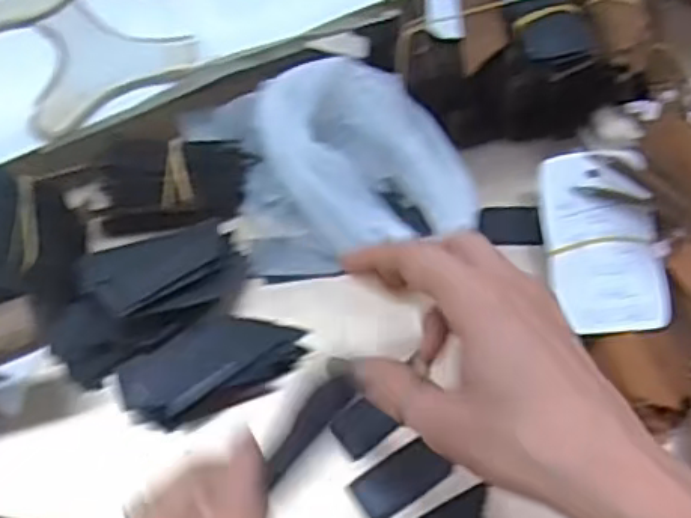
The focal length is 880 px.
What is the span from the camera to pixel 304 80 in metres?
0.459

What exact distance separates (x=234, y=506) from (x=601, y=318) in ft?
0.733

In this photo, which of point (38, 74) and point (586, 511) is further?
point (38, 74)

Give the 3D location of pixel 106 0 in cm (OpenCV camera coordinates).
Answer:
(-13.2, -14.2, 47.9)

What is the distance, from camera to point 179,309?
1.385 ft

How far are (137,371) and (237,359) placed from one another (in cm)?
4.6

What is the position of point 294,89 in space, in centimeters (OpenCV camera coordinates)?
(-2.7, -8.8, 45.7)

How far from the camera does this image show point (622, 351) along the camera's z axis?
0.417 m

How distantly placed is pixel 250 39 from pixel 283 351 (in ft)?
0.565

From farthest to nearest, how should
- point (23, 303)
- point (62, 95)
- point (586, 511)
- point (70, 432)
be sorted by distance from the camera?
point (62, 95)
point (70, 432)
point (23, 303)
point (586, 511)

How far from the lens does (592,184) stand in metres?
0.456

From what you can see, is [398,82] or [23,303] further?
[398,82]

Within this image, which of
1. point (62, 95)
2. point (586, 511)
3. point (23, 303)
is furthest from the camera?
point (62, 95)

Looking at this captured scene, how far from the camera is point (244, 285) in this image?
0.448 meters

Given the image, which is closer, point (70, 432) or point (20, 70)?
point (70, 432)

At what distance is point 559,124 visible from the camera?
50.2 centimetres

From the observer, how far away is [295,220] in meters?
0.451

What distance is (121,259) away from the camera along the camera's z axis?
42.8 centimetres

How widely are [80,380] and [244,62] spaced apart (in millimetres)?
187

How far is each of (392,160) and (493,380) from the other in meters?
0.182

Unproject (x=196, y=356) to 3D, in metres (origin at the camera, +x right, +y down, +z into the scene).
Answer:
(-0.069, 0.045, 0.406)

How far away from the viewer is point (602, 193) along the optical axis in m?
0.453

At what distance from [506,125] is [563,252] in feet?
0.278
